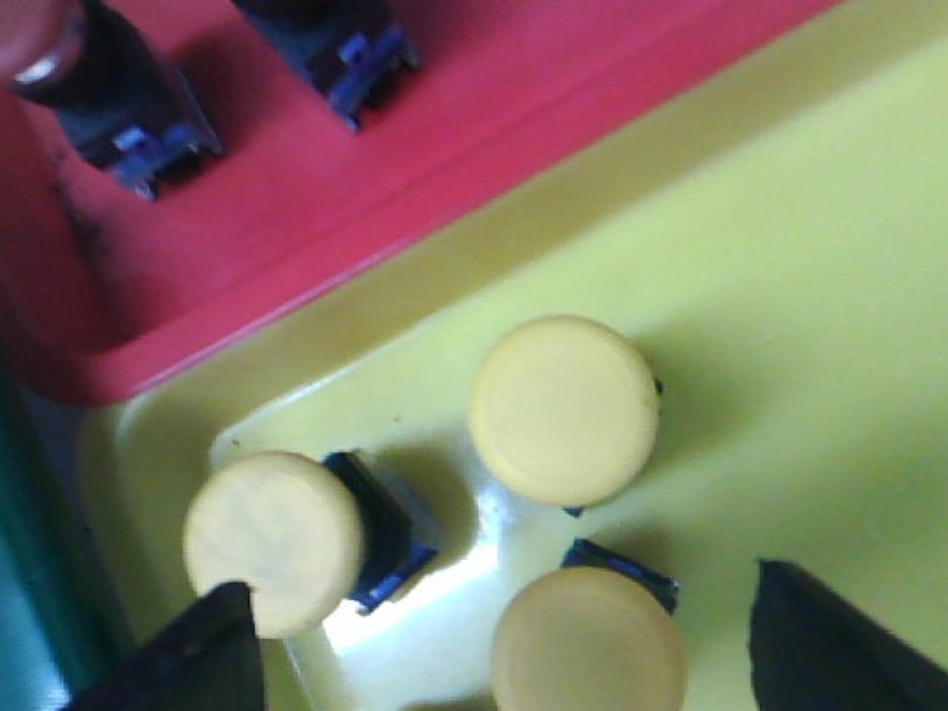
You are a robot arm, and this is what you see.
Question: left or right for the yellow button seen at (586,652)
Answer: right

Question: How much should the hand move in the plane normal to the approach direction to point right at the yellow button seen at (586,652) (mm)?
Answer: right: 14 millimetres, down: 32 millimetres

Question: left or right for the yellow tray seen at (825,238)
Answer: right

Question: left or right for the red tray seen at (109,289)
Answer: left

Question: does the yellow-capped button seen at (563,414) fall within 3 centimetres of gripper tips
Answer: no

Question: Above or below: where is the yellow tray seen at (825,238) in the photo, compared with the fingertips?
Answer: above

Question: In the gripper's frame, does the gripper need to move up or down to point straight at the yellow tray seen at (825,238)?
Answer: up

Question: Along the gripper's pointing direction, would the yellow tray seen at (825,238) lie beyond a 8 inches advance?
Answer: no

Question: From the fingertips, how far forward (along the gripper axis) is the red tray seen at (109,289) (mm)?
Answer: about 168 millimetres

